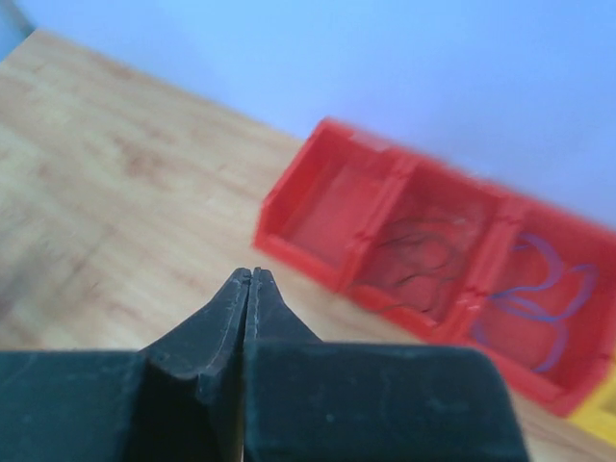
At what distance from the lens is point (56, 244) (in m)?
0.56

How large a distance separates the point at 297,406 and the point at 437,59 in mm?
408

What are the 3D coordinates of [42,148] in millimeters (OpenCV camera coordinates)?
(-442, -137, 641)

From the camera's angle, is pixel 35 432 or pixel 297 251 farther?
pixel 297 251

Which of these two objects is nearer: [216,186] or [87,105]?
[216,186]

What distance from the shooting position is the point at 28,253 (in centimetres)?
55.7

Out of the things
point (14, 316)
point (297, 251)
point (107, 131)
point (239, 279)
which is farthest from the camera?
point (107, 131)

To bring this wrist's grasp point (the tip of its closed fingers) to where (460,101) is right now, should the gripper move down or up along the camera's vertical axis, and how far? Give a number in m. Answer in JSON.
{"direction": "up", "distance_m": 0.141}

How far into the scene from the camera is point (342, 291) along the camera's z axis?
47.3 cm

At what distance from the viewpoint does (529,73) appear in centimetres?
35.2

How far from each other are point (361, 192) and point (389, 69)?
0.18 m

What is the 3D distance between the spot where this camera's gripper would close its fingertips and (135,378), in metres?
0.11

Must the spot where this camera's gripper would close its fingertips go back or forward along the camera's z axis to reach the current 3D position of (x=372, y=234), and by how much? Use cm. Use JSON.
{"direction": "forward", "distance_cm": 30.3}

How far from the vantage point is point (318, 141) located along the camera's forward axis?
51.9cm

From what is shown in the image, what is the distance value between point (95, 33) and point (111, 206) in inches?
13.09

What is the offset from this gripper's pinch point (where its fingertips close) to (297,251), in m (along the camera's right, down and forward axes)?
(0.009, 0.007, 0.336)

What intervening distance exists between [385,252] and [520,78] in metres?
0.24

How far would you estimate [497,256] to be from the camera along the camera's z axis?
43.3cm

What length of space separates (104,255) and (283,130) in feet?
1.03

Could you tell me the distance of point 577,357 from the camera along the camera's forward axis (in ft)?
1.39

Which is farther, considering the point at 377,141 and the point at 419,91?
the point at 377,141

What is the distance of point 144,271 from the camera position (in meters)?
0.53

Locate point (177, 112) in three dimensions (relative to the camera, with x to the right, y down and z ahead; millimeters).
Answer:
(-213, -194, 652)

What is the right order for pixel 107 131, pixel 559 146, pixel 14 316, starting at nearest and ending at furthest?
pixel 559 146, pixel 14 316, pixel 107 131

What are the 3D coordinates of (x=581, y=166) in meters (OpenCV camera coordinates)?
(0.247, -0.059, 0.401)

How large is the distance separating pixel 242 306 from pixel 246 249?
44.2 cm

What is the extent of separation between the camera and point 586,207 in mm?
438
